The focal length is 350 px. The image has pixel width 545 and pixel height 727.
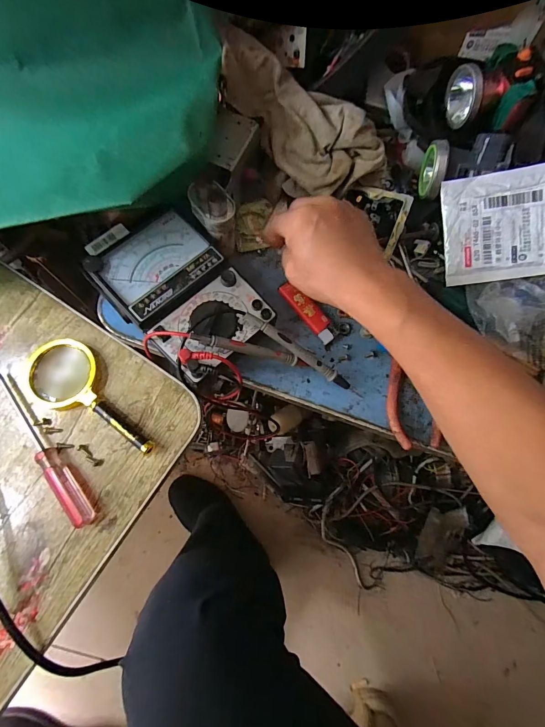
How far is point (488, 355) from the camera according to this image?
0.25 metres

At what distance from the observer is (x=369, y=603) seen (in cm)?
73.6

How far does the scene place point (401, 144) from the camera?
0.43 metres

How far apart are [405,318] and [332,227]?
3.98 inches

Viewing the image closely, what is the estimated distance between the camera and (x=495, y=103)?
1.232 ft

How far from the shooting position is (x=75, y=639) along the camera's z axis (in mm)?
672

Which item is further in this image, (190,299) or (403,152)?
(403,152)

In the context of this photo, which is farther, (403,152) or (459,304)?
(403,152)

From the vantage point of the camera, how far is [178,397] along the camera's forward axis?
0.35 m

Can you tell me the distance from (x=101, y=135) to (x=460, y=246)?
36.4 cm

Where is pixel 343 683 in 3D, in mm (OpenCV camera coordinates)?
(137, 623, 689)

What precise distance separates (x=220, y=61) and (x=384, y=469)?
2.233ft

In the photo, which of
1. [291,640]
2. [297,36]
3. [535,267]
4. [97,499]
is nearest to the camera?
[97,499]

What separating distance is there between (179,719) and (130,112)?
1.673ft

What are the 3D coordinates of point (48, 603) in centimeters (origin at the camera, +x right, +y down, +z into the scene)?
(-19.0, 20.4, 30.1)

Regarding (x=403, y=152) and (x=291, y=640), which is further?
(x=291, y=640)

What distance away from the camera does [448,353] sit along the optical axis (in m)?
0.26

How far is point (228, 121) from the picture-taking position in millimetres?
365

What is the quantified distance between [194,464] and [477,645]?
691 millimetres

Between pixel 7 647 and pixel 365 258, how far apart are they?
1.437 ft

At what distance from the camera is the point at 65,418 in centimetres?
34.2

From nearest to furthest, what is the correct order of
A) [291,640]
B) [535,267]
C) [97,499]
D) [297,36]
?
1. [97,499]
2. [535,267]
3. [297,36]
4. [291,640]

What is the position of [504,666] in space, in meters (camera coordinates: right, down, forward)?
(0.460, 0.600, 0.703)
